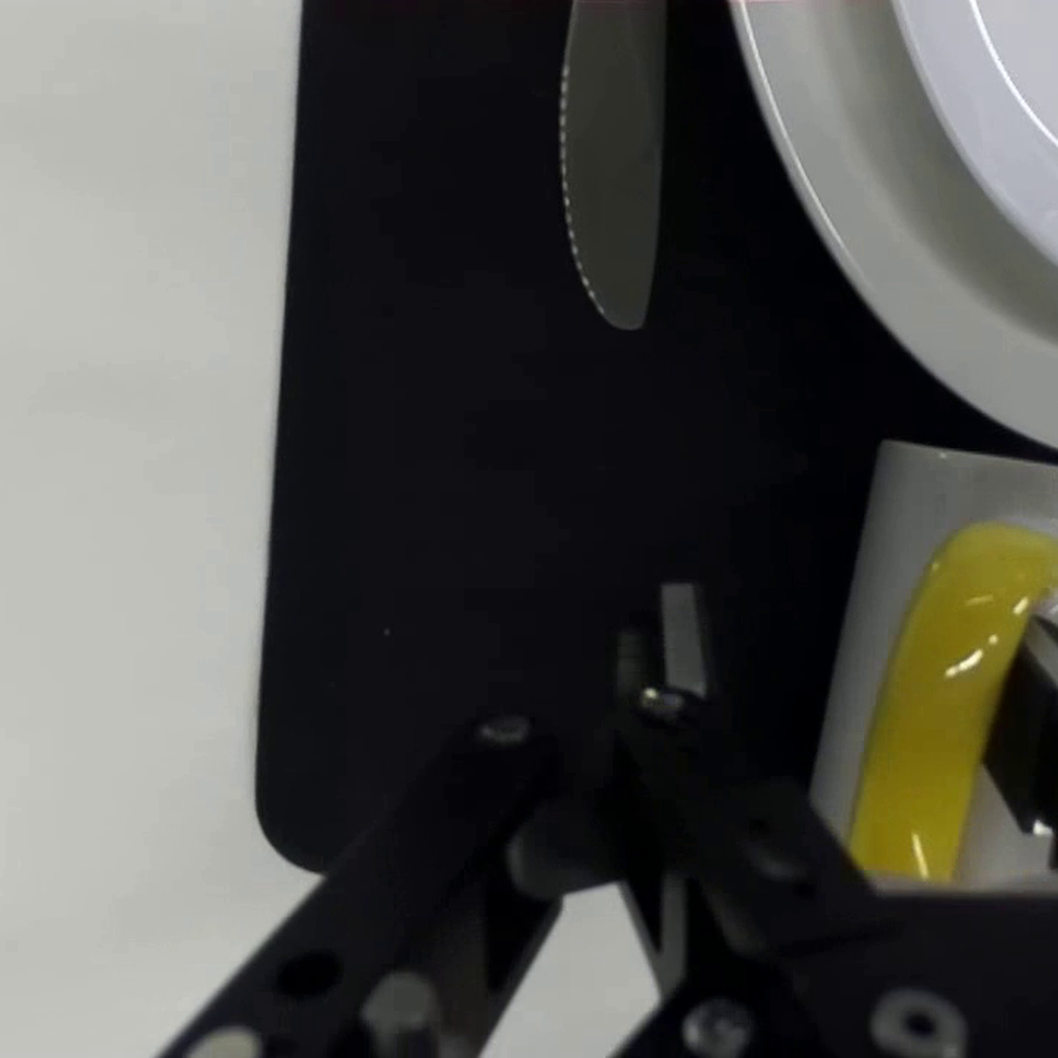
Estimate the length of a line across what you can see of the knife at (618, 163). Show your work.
Physical span ≈ 2.1 cm
Opposite edges: (560, 162), (661, 165)
Span in the image = √((661 - 560)² + (165 - 162)²) = 101 px
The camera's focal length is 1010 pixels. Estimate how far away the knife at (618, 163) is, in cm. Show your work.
Distance from the camera = focal length · physical span / span in the image = 1010 · 2.1 / 101 = 21.0 cm
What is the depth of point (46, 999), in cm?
18.8
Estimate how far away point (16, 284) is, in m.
0.17
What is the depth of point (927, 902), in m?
0.09
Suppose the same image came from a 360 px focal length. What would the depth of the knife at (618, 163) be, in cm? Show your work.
Distance from the camera = focal length · physical span / span in the image = 360 · 2.1 / 101 = 7.5 cm
